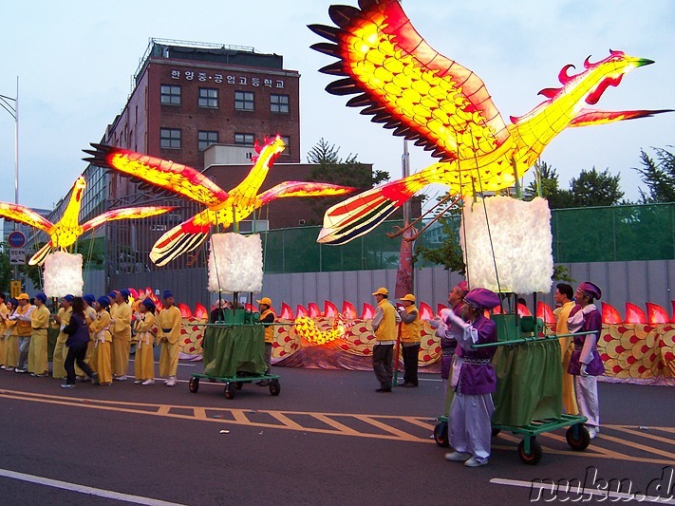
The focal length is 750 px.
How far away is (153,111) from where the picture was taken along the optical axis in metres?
42.3

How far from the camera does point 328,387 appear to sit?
42.8 feet

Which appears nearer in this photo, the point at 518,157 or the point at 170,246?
the point at 518,157

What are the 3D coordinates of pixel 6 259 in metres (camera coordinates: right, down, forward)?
(-14.77, 0.30, 33.05)

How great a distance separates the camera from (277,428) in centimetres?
886

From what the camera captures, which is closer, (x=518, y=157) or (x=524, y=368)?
(x=524, y=368)

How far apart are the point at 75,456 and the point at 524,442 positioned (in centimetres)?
432

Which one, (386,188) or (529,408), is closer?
(529,408)

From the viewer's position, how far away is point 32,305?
1660cm

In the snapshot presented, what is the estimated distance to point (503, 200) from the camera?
25.4 ft

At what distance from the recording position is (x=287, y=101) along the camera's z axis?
151 ft

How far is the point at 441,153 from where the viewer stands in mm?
8936

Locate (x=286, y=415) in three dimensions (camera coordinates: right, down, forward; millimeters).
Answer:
(-680, 2152, 9909)

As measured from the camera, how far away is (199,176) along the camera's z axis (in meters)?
12.6

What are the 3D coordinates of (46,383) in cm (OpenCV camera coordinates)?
(-548, 245, 1400)

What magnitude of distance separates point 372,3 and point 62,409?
693 centimetres

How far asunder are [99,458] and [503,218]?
15.3ft

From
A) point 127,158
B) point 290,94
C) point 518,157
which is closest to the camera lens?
point 518,157

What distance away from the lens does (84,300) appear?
14.7 m

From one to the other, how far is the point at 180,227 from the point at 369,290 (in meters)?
9.80

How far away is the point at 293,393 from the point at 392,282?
1007 centimetres

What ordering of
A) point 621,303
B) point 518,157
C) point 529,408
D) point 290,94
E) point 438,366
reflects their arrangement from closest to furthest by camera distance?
1. point 529,408
2. point 518,157
3. point 438,366
4. point 621,303
5. point 290,94

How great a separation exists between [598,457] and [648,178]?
87.9ft
